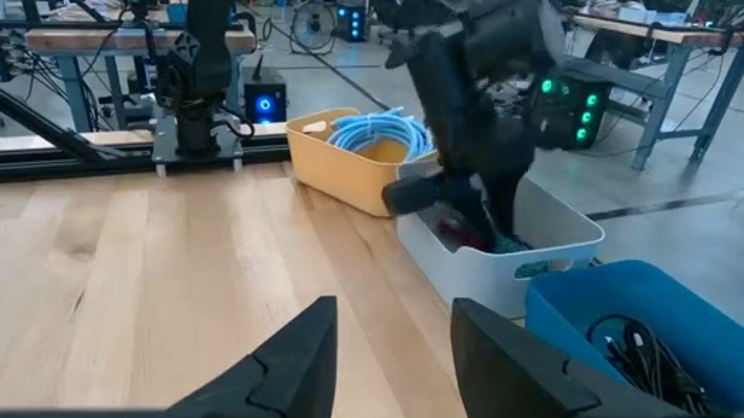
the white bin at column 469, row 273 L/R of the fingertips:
right
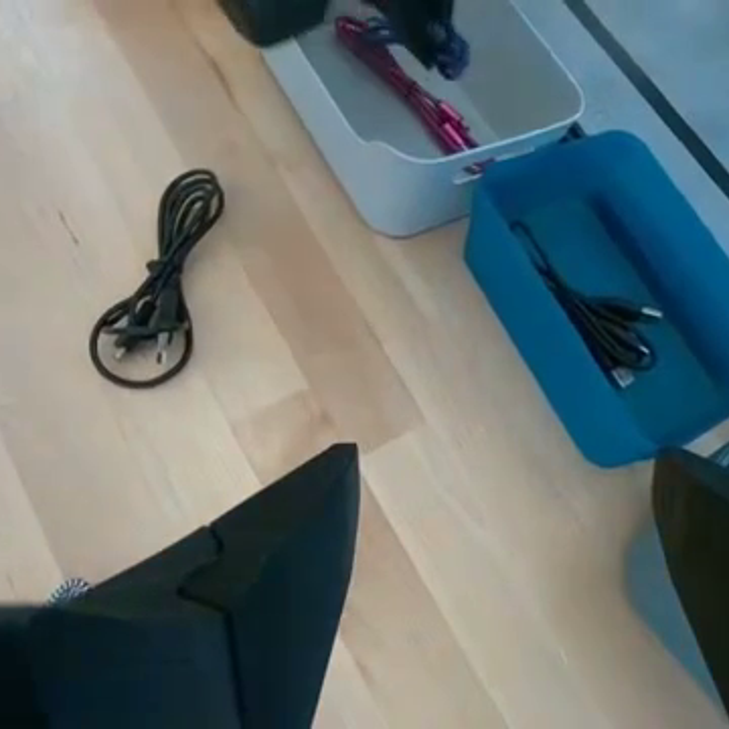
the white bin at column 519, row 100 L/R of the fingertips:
right
